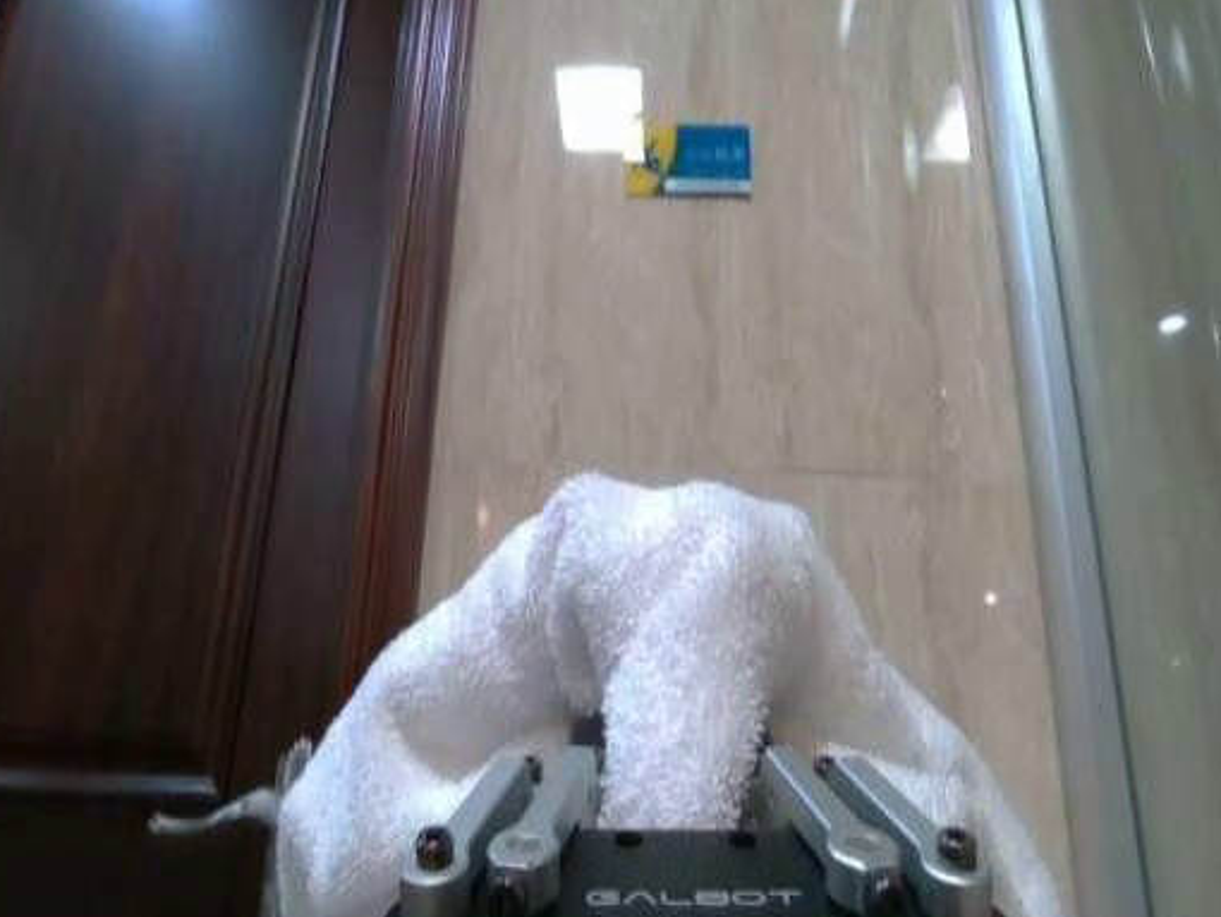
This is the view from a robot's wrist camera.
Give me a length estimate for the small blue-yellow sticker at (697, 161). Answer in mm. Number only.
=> 99
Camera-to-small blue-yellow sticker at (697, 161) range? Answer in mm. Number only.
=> 731
